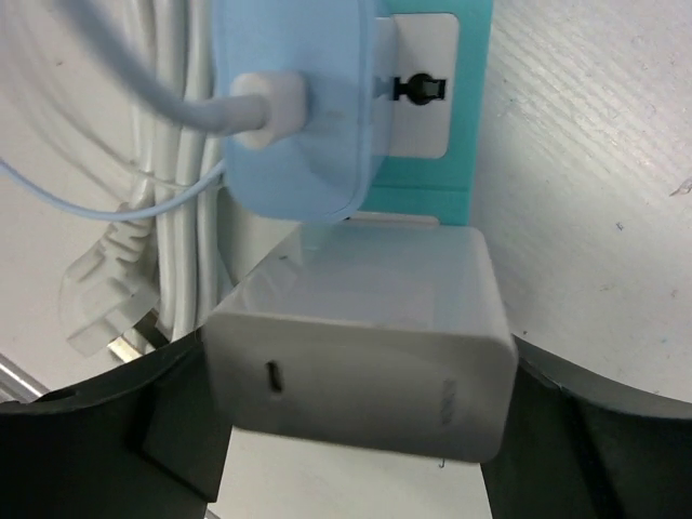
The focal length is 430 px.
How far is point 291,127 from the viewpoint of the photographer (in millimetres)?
68

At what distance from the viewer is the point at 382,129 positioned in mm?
89

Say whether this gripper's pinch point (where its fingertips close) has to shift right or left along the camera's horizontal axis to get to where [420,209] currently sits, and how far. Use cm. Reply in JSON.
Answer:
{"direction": "right", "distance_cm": 2.0}

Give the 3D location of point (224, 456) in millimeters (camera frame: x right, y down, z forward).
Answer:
(-38, 56, 123)

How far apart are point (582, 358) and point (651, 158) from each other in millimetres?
73

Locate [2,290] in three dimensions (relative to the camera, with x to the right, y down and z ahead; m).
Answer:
(-0.176, 0.012, 0.210)

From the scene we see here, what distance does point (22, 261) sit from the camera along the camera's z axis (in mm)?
199

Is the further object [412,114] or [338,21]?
[412,114]

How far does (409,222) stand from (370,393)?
0.058 meters

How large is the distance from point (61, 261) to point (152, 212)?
8.6 cm

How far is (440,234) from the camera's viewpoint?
0.369ft

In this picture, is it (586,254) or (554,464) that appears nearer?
(554,464)

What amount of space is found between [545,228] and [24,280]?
23.4 centimetres

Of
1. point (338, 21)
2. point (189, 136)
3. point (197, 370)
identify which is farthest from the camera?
point (189, 136)

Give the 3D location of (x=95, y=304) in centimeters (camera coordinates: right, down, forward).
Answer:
(-9.0, 1.3, 14.7)

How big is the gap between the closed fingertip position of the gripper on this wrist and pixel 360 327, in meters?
0.079

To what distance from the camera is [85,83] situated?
0.520 feet

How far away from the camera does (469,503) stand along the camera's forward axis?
195 mm

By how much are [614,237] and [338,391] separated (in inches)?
4.41

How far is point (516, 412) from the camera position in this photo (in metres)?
0.092

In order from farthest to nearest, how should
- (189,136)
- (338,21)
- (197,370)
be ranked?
1. (189,136)
2. (197,370)
3. (338,21)

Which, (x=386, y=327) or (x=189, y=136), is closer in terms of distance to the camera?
(x=386, y=327)

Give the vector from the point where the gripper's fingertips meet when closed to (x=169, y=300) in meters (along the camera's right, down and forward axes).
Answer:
(-0.068, -0.005, 0.009)

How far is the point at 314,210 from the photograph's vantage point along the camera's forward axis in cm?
7.8

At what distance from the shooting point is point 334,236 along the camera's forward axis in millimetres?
109

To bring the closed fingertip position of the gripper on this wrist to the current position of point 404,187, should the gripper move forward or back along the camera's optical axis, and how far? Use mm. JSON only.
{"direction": "back", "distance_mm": 33}

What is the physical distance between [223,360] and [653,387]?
0.156 meters
